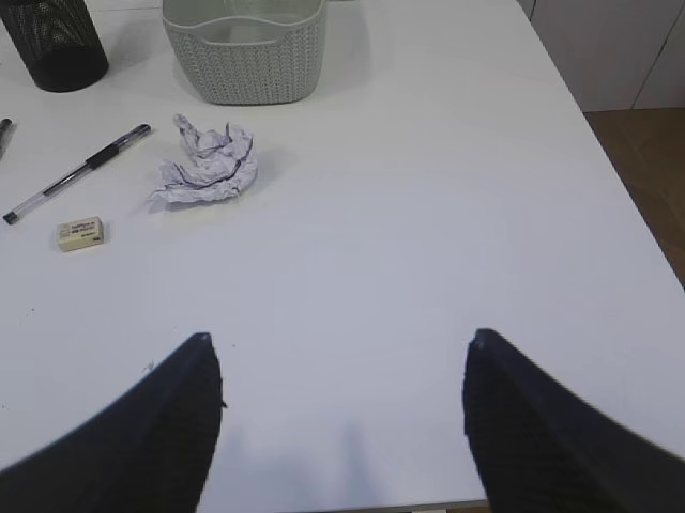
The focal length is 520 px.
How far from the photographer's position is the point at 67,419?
0.339 m

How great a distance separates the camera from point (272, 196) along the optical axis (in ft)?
1.507

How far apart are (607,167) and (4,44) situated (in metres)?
0.673

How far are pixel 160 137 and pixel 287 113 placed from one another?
12.6cm

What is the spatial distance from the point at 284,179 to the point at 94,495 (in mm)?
419

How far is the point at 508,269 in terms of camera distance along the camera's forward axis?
15.95 inches

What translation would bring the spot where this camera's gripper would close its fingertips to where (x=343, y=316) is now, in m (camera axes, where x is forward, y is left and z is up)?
(0.260, 0.000, -0.033)

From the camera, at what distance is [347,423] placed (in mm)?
334

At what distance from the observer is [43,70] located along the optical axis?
0.541 metres

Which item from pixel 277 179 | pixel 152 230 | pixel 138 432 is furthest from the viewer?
pixel 277 179

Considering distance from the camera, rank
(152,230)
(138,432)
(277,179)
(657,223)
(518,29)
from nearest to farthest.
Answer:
(138,432)
(152,230)
(277,179)
(518,29)
(657,223)

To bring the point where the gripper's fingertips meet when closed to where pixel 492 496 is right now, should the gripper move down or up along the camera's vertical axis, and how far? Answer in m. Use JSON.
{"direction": "down", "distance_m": 0.025}

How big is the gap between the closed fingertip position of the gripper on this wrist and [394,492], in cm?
22.8

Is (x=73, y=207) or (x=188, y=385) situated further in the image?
(x=73, y=207)

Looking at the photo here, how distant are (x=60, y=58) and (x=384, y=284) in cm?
40.7

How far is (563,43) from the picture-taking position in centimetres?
134.9

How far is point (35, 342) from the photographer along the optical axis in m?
0.374

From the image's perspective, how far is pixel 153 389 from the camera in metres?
0.091

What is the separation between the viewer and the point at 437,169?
1.560 ft

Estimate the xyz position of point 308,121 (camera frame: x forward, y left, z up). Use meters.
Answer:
(0.524, 0.036, 0.115)

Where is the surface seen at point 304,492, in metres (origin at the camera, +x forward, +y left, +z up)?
(0.310, 0.023, -0.150)

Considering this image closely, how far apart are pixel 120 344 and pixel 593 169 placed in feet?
1.363

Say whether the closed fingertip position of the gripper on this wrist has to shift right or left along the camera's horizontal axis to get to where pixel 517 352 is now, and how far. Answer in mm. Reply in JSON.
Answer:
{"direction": "right", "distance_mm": 36}

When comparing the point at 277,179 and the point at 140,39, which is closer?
the point at 277,179

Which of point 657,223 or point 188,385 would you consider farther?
point 657,223

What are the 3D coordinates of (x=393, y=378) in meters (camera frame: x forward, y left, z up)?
(0.352, -0.033, -0.096)

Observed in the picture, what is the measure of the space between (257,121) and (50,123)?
0.674 feet
